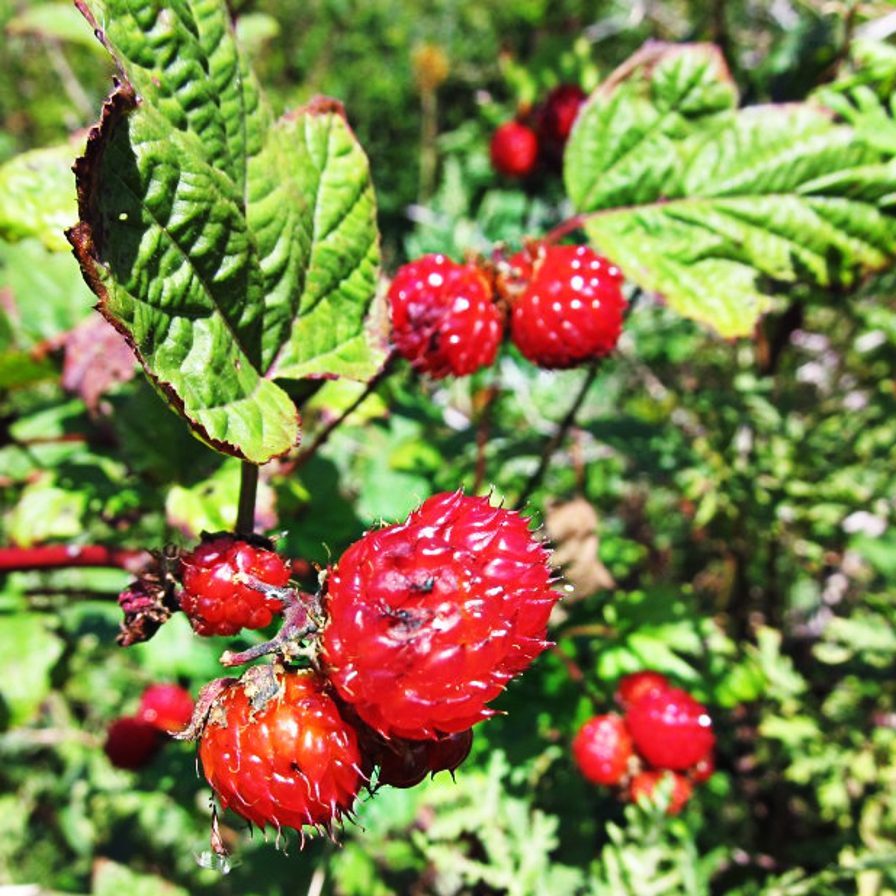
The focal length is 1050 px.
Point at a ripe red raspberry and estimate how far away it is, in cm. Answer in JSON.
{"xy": [434, 615], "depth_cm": 7.6}
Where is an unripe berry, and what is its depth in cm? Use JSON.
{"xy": [283, 752], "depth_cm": 7.8}
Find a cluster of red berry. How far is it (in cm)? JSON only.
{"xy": [362, 657], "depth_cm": 7.6}
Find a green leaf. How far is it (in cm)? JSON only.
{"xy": [725, 189], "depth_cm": 12.1}
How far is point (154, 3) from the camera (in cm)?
7.4
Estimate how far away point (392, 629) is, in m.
0.07
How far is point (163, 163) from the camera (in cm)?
7.5
